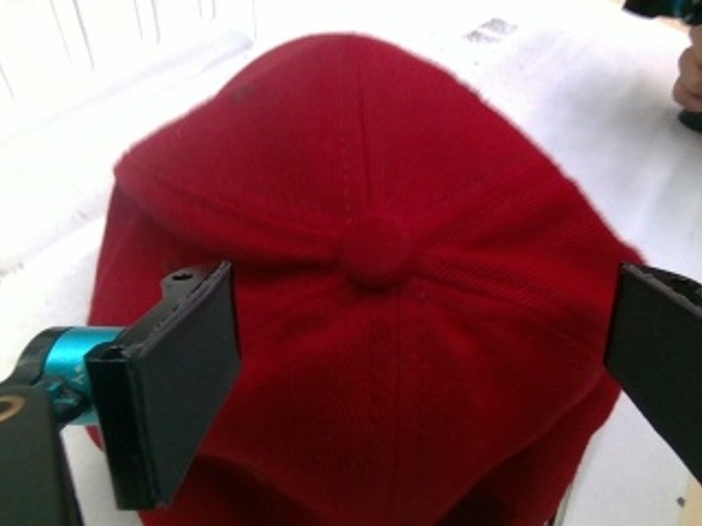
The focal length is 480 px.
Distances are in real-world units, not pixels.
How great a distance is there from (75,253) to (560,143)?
0.26 metres

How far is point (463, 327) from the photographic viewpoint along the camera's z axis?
0.10 metres

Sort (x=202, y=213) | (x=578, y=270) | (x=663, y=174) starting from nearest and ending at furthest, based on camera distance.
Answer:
(x=578, y=270) → (x=202, y=213) → (x=663, y=174)

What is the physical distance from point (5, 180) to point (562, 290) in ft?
0.80

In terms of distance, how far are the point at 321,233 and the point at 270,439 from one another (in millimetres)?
46

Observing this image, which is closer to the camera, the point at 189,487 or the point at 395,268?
the point at 395,268

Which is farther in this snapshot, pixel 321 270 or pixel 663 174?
pixel 663 174

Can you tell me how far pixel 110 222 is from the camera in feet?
0.50

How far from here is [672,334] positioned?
0.08 m

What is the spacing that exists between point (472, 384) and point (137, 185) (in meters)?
0.10

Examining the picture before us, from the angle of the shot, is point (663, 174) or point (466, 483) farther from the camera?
point (663, 174)

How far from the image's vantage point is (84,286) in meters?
0.20

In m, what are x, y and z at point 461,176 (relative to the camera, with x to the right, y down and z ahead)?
(0.027, -0.021, 0.113)

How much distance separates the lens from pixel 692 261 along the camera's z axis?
9.23 inches

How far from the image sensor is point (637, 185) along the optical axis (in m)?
0.27

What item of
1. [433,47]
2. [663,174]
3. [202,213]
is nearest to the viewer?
[202,213]

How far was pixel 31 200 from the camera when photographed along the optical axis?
22.0 cm

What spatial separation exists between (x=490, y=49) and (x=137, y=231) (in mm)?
301

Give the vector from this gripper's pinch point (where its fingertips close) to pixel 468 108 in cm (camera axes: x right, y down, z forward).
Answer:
(1.6, -4.9, 1.2)

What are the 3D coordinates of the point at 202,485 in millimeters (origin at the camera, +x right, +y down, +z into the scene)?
(-38, 57, 122)

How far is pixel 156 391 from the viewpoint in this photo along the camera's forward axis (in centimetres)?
6.7

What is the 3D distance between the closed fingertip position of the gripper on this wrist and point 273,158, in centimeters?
4.9

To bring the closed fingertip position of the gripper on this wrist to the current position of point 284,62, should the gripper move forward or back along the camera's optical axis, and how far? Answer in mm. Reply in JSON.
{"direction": "forward", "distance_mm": 22}

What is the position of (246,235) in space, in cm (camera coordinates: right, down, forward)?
(-2.5, -0.6, 11.5)

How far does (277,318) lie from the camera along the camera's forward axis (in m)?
0.10

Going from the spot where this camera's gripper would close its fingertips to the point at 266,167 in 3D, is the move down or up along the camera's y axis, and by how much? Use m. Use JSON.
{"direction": "up", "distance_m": 0.031}
